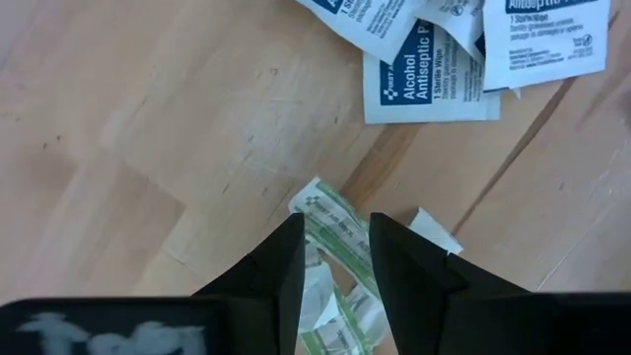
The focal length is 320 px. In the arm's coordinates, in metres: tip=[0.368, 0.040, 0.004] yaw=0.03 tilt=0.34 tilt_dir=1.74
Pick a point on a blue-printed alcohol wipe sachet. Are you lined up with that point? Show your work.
Blue-printed alcohol wipe sachet: pixel (428, 84)
Spot straight below the gripper: (343, 225)
Offset right in the image ≈ 0.030 m
Offset up in the image ≈ 0.051 m
Image right, in the arm's axes = (cos(yaw), sin(yaw)) = (cos(0.03), sin(0.03)) = (1.000, 0.030)
Image up, in the arm's axes = (-sin(yaw), cos(yaw)) = (-0.030, 1.000)
Move = offset right * image right + offset up * image up = 0.030 * (1.000, 0.030) + 0.051 * (-0.030, 1.000) = (0.028, 0.052) m
Goal = tip + move = (0.368, 0.040) + (0.028, 0.052) = (0.396, 0.092) m
Distance to move = sqrt(0.028^2 + 0.052^2) = 0.059 m
Lined up (within 0.02 m)? 0.059 >= 0.02, so no
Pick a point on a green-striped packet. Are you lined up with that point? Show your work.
Green-striped packet: pixel (335, 229)
Spot straight below the gripper: (343, 225)
Offset right in the image ≈ -0.003 m
Offset up in the image ≈ -0.002 m
Image right, in the arm's axes = (cos(yaw), sin(yaw)) = (cos(0.03), sin(0.03)) = (1.000, 0.030)
Image up, in the arm's axes = (-sin(yaw), cos(yaw)) = (-0.030, 1.000)
Move = offset right * image right + offset up * image up = -0.003 * (1.000, 0.030) + (-0.002) * (-0.030, 1.000) = (-0.003, -0.002) m
Goal = tip + move = (0.368, 0.040) + (-0.003, -0.002) = (0.365, 0.038) m
Distance to move = sqrt((-0.003)^2 + (-0.002)^2) = 0.004 m
Lined up (within 0.02 m)? 0.004 < 0.02, so yes
